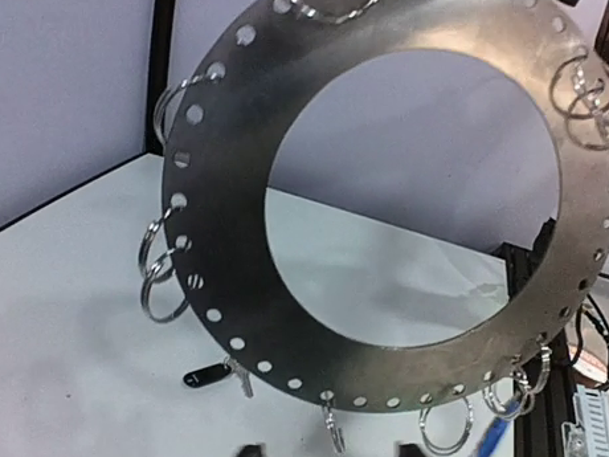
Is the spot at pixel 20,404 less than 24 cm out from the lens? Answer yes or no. no
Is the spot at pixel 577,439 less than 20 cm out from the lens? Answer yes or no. no
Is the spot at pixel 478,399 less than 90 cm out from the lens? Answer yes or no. yes
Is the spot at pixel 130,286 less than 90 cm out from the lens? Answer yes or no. yes
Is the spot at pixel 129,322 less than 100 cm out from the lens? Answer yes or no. yes
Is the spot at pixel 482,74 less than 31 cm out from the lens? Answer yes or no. no
